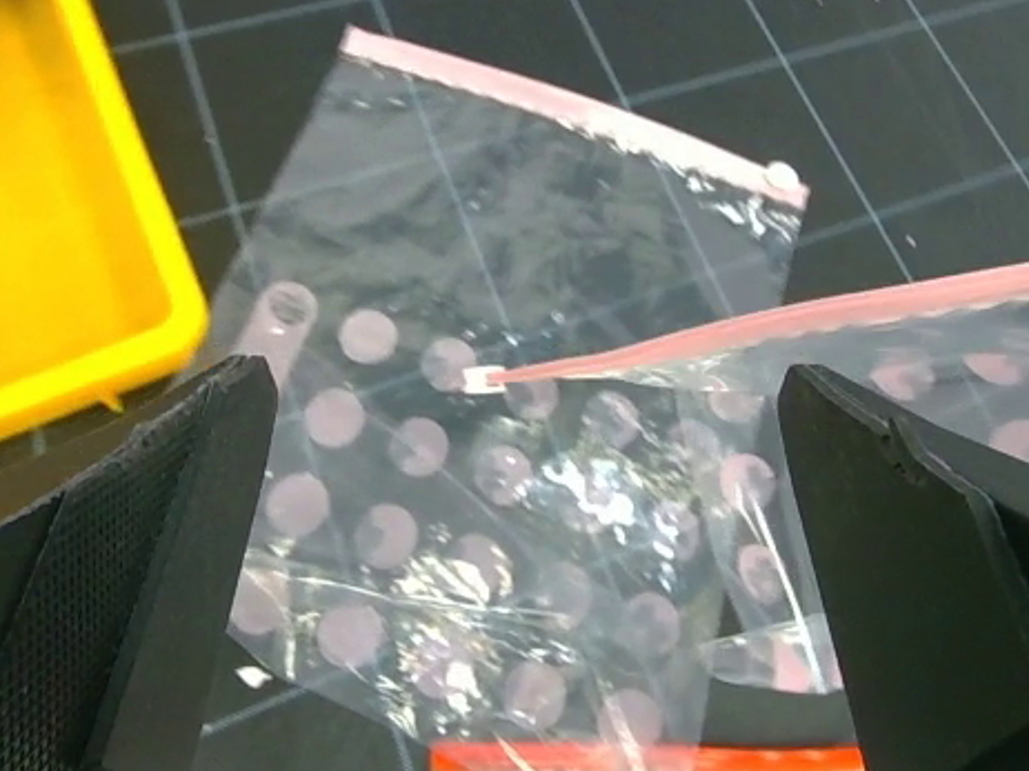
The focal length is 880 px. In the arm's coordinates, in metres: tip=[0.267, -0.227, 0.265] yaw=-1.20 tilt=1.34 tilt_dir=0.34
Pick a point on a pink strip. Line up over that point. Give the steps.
Pink strip: pixel (581, 114)
Where the gripper would land: (448, 582)
Offset right in the picture ~ 0.060 m
Offset up in the picture ~ 0.239 m
Picture right, in the arm's axes = (cos(yaw), sin(yaw)) = (cos(-1.20), sin(-1.20)) = (0.362, -0.932)
Picture up, in the arm's axes = (-sin(yaw), cos(yaw)) = (0.932, 0.362)
Move = offset right * picture right + offset up * picture up = 0.060 * (0.362, -0.932) + 0.239 * (0.932, 0.362) = (0.244, 0.031) m
Target = tip + move = (0.267, -0.227) + (0.244, 0.031) = (0.511, -0.196) m
Distance to move = sqrt(0.244**2 + 0.031**2) = 0.246 m
Lined up already (within 0.02 m)? 0.246 >= 0.02, so no
